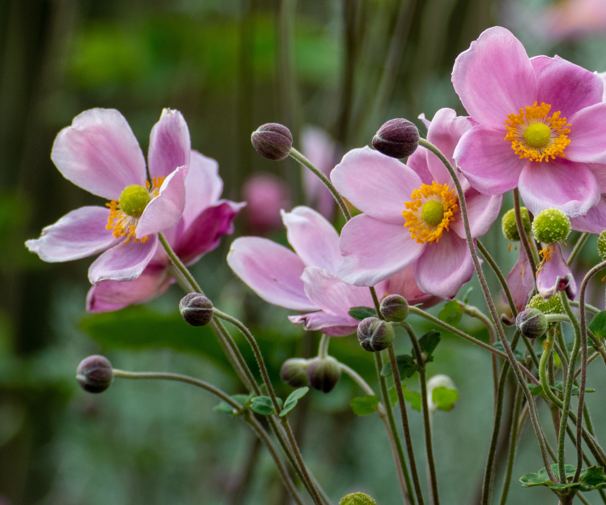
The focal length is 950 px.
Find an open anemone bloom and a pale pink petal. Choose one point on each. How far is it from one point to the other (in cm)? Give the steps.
Open anemone bloom: at (311, 275), depth ≈ 33.6 cm
Pale pink petal: at (494, 78), depth ≈ 32.1 cm
Gap across the image ≈ 9.1 cm
Depth gap = 33.6 - 32.1 = 1.5 cm
Distance = √(gap across the image² + depth gap²) = √(9.1² + 1.5²) = 9.2 cm
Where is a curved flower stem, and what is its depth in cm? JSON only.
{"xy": [489, 296], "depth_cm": 30.0}
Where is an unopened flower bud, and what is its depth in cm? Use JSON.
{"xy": [397, 138], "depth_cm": 30.0}
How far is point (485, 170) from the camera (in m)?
0.312
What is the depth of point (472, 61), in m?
0.319
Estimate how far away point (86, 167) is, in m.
0.379
